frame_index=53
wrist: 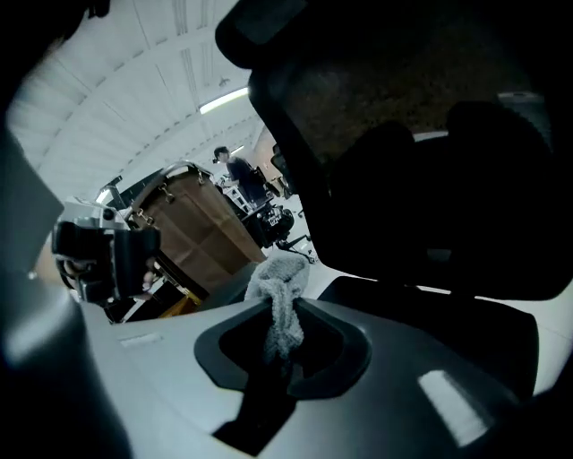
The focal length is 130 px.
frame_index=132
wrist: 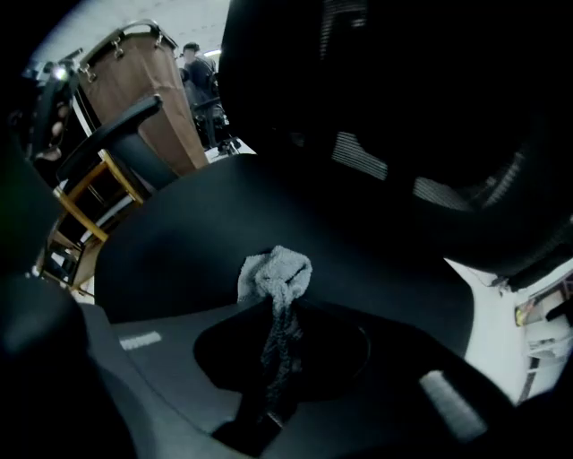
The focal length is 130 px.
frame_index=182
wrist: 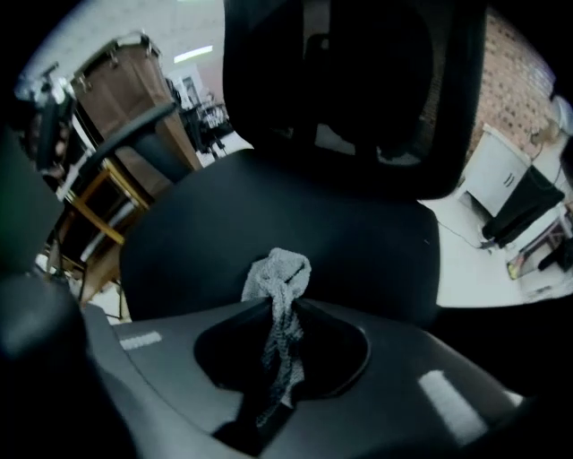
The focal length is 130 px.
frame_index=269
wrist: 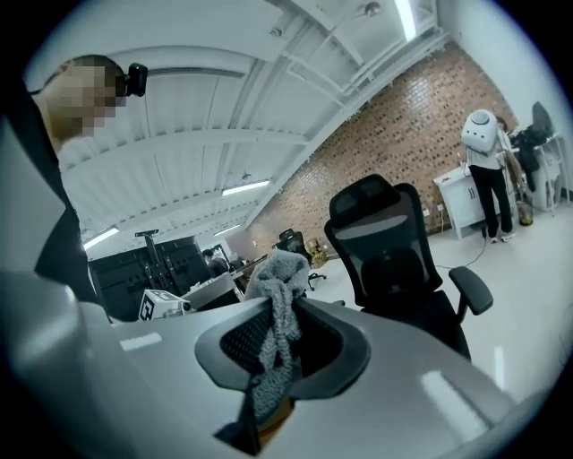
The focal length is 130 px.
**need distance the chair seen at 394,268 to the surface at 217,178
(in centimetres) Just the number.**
309.0

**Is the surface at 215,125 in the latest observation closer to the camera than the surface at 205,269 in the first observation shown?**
No

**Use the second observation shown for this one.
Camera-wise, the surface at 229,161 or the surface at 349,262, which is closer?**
surface at 349,262

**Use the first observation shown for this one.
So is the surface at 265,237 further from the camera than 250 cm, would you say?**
No

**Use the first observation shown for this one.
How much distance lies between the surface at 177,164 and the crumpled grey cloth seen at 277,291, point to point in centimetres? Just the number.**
54.3

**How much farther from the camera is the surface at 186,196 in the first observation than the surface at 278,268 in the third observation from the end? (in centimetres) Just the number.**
30.3

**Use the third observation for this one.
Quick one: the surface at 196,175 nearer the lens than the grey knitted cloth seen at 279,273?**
No

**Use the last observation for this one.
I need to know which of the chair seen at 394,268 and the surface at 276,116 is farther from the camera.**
surface at 276,116

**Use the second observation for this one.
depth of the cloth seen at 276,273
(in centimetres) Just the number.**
11.0

